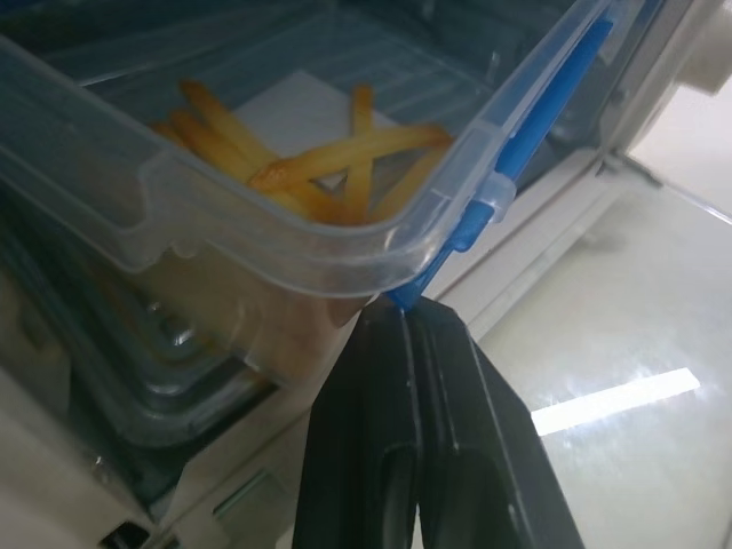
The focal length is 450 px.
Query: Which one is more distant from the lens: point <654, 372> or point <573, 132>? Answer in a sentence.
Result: That's point <573, 132>.
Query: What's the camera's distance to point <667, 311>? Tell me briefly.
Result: Somewhere near 19.5 centimeters.
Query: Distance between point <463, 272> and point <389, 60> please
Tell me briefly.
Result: Estimated: 14.0 centimeters.
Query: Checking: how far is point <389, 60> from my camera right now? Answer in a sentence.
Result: I'd estimate 24.2 centimeters.
